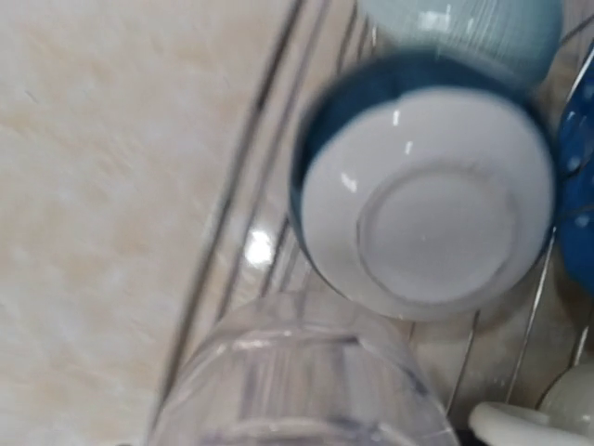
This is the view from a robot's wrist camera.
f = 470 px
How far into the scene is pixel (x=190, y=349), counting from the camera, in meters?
It's 0.270 meters away.
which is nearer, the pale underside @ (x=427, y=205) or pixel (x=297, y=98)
The pale underside @ (x=427, y=205), I think.
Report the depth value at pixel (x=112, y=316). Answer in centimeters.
It's about 27.9 centimeters away.
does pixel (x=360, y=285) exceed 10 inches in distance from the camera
No
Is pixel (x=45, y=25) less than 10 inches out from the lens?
No
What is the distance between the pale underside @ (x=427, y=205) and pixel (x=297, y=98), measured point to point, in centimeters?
My estimate is 16.0 centimeters.
